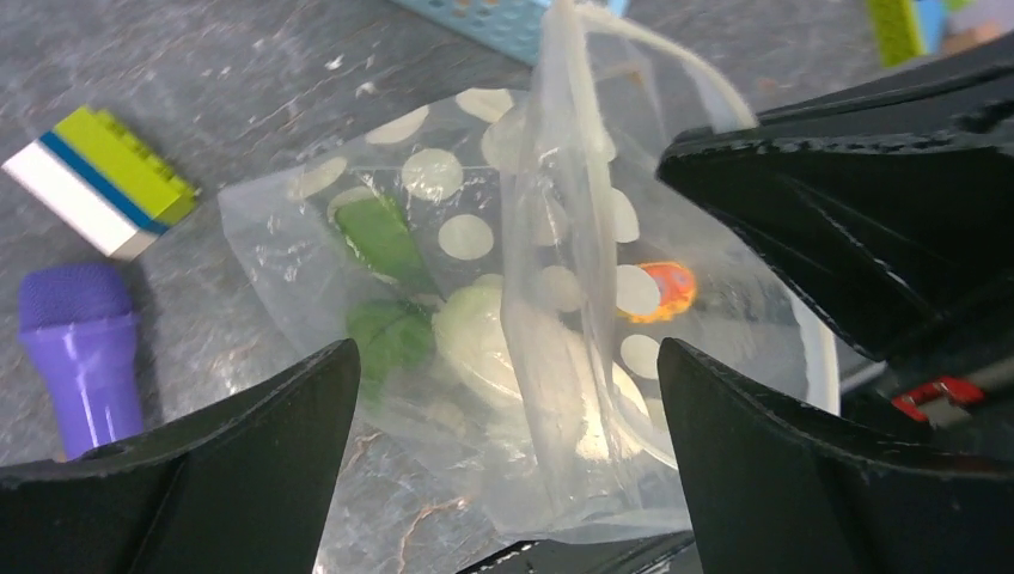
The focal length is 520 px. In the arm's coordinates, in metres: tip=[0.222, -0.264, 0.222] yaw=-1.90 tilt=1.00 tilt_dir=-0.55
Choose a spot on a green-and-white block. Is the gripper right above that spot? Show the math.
Green-and-white block: pixel (102, 181)
Where the gripper would land: (413, 339)
Error right in the picture ≈ -0.168 m
Error up in the picture ≈ 0.085 m
Picture right, in the arm's axes = (cos(yaw), sin(yaw)) = (cos(-1.90), sin(-1.90)) = (-0.323, -0.946)
Picture up, in the arm's axes = (-sin(yaw), cos(yaw)) = (0.946, -0.323)
Move = error right * picture right + error up * picture up = -0.168 * (-0.323, -0.946) + 0.085 * (0.946, -0.323) = (0.135, 0.131) m
Target = tip + move = (0.222, -0.264) + (0.135, 0.131) = (0.357, -0.133) m
Distance to move = sqrt(0.135^2 + 0.131^2) = 0.188 m
Lined up (within 0.02 m)? 0.188 >= 0.02, so no
